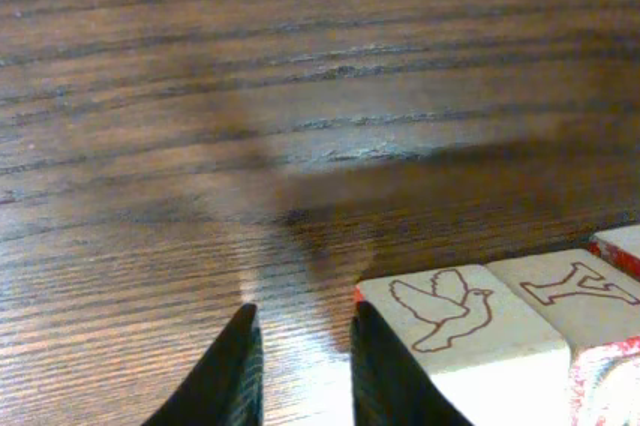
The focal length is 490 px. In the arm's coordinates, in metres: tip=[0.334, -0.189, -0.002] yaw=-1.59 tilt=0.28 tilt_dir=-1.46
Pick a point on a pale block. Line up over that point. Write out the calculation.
Pale block: pixel (489, 350)
Spot straight below the gripper: (296, 299)
Offset right in the picture ≈ 0.026 m
Offset up in the picture ≈ 0.006 m, after correcting for the viewing angle (in raw pixels, the point is below the landing spot)
Picture right, in the arm's axes = (cos(yaw), sin(yaw)) = (cos(-1.59), sin(-1.59)) = (-0.019, -1.000)
Picture up, in the arm's axes = (-sin(yaw), cos(yaw)) = (1.000, -0.019)
Move = offset right × picture right + offset up × picture up = 0.026 × (-0.019, -1.000) + 0.006 × (1.000, -0.019) = (0.006, -0.026) m
Target = tip + move = (0.334, -0.189) + (0.006, -0.026) = (0.340, -0.215) m
Length of the move = √(0.006² + (-0.026)²) = 0.027 m
Lined up already (within 0.02 m)? 0.027 ≥ 0.02, so no
